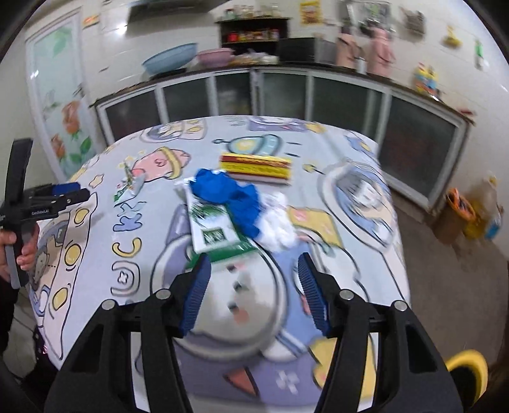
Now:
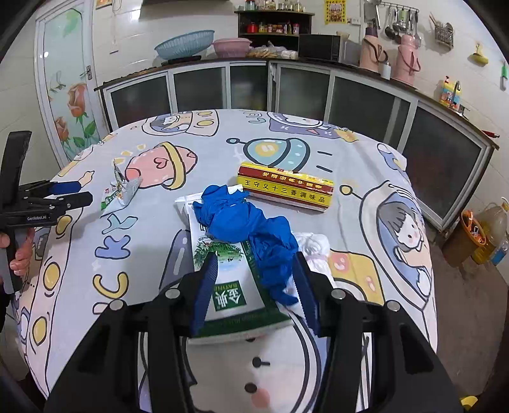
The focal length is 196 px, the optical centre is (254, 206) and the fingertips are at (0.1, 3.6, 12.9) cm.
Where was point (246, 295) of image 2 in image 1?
[227, 235]
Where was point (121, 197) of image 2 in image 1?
[132, 189]
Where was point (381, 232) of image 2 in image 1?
[338, 195]
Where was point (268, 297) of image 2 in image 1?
[242, 235]
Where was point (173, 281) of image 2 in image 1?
[175, 237]
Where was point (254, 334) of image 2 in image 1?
[232, 261]
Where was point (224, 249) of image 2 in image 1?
[211, 210]
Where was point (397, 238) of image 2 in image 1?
[353, 198]
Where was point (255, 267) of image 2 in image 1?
[233, 218]
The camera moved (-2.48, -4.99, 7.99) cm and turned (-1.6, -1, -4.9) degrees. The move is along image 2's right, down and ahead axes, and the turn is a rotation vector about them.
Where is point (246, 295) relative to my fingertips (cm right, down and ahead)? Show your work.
Match in image 1: (227, 235)
Lens distortion: too large to triangulate
Depth by eye ≈ 15.2 cm
Right of the camera ≈ -0.7 cm
Down from the camera ≈ 7.5 cm
From the fingertips = (right, down, depth) - fingertips = (-0.7, 7.5, 15.2) - (0.1, 3.6, 12.9) = (-0.8, 3.9, 2.3) cm
Would the fingertips close on that exact spot? no
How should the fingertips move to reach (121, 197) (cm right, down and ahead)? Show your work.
Match in image 1: (132, 189)
Lens distortion: too large to triangulate
Depth by eye ≈ 25.2 cm
Right of the camera ≈ -20.5 cm
Down from the camera ≈ -1.3 cm
From the fingertips = (right, down, depth) - fingertips = (-20.5, -1.3, 25.2) - (0.1, 3.6, 12.9) = (-20.6, -4.9, 12.3) cm
Would the fingertips close on that exact spot? no
